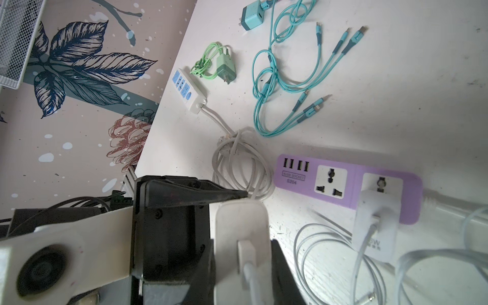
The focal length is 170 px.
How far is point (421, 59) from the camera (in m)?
0.20
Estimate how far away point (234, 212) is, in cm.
8.1
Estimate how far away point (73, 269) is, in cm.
10.0
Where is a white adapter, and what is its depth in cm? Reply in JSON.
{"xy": [378, 206], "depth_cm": 14.3}
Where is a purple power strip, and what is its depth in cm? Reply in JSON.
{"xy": [293, 179], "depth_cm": 24.3}
